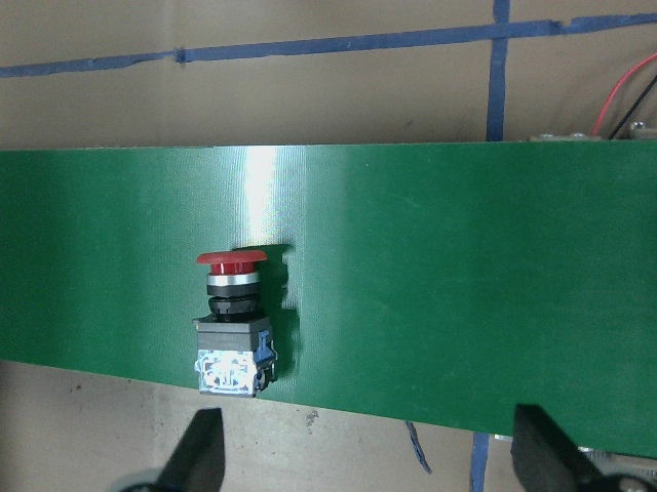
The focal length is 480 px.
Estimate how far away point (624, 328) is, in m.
0.232
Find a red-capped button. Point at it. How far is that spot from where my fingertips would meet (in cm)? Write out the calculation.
Where the fingertips would meet: at (365, 417), depth ~ 16.0 cm
Red-capped button: at (224, 261), depth ~ 27.0 cm
Forward = object depth - fingertip depth = 27.0 - 16.0 = 11.0 cm
Right of the fingertips ~ -7.2 cm
Down from the fingertips ~ -4.9 cm
Straight-line distance = sqrt(forward**2 + right**2 + down**2) = sqrt(11.0**2 + (-7.2)**2 + (-4.9)**2) = 14.0 cm
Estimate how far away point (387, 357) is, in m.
0.267
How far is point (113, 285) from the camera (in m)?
0.319
